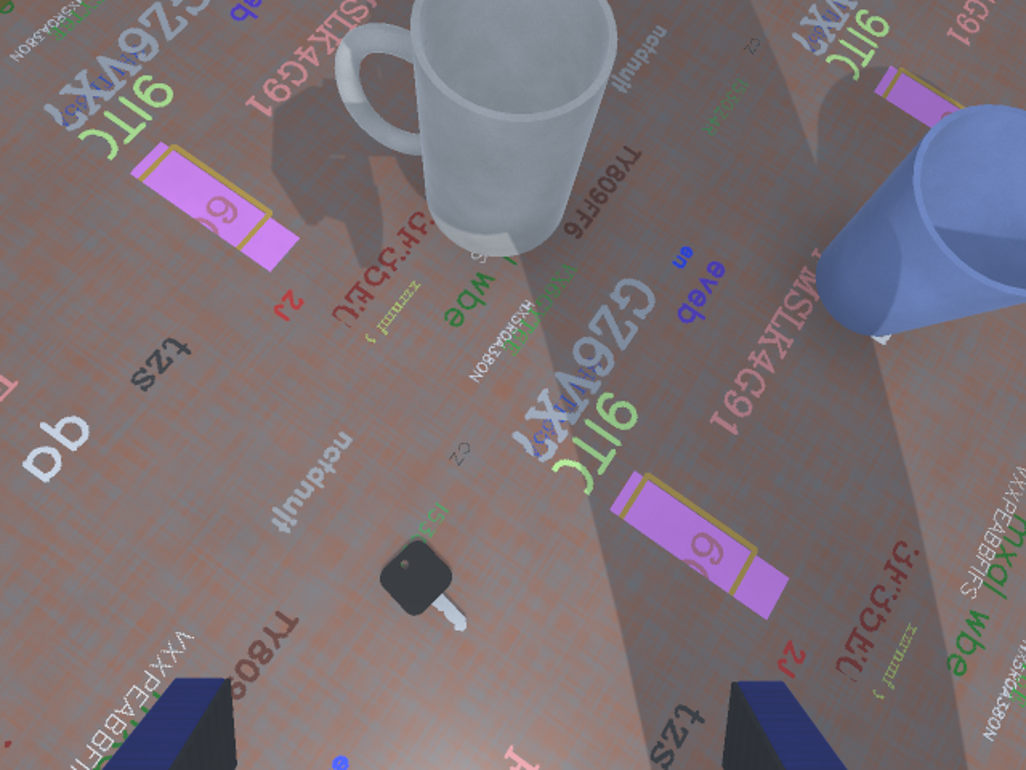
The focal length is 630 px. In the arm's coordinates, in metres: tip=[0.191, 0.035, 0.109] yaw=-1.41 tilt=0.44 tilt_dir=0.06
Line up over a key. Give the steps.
Key: at (420, 583)
Where the gripper would land: (466, 595)
Gap right in the picture ≈ -0.020 m
Gap up in the picture ≈ 0.005 m
Picture right, in the arm's axes = (cos(yaw), sin(yaw)) = (cos(-1.41), sin(-1.41)) = (0.160, -0.987)
Picture up, in the arm's axes = (-sin(yaw), cos(yaw)) = (0.987, 0.160)
Move = gap right · picture right + gap up · picture up = -0.020 · (0.160, -0.987) + 0.005 · (0.987, 0.160) = (0.002, 0.021) m
Goal = tip + move = (0.191, 0.035) + (0.002, 0.021) = (0.193, 0.056) m
Length of the move = √(0.002² + 0.021²) = 0.021 m
Already lined up (within 0.02 m)? 0.021 ≥ 0.02, so no
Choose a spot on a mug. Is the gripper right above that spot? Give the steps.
Mug: at (499, 68)
Where the gripper would land: (466, 595)
Gap right in the picture ≈ 0.008 m
Gap up in the picture ≈ 0.236 m
Picture right, in the arm's axes = (cos(yaw), sin(yaw)) = (cos(-1.41), sin(-1.41)) = (0.160, -0.987)
Picture up, in the arm's axes = (-sin(yaw), cos(yaw)) = (0.987, 0.160)
Move = gap right · picture right + gap up · picture up = 0.008 · (0.160, -0.987) + 0.236 · (0.987, 0.160) = (0.234, 0.030) m
Goal = tip + move = (0.191, 0.035) + (0.234, 0.030) = (0.425, 0.065) m
Length of the move = √(0.234² + 0.030²) = 0.236 m
Lined up (within 0.02 m)? 0.236 ≥ 0.02, so no
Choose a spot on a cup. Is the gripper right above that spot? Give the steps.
Cup: at (967, 209)
Where the gripper would land: (466, 595)
Gap right in the picture ≈ 0.234 m
Gap up in the picture ≈ 0.181 m
Picture right, in the arm's axes = (cos(yaw), sin(yaw)) = (cos(-1.41), sin(-1.41)) = (0.160, -0.987)
Picture up, in the arm's axes = (-sin(yaw), cos(yaw)) = (0.987, 0.160)
Move = gap right · picture right + gap up · picture up = 0.234 · (0.160, -0.987) + 0.181 · (0.987, 0.160) = (0.216, -0.202) m
Goal = tip + move = (0.191, 0.035) + (0.216, -0.202) = (0.407, -0.167) m
Length of the move = √(0.216² + (-0.202)²) = 0.296 m
Lined up (within 0.02 m)? 0.296 ≥ 0.02, so no
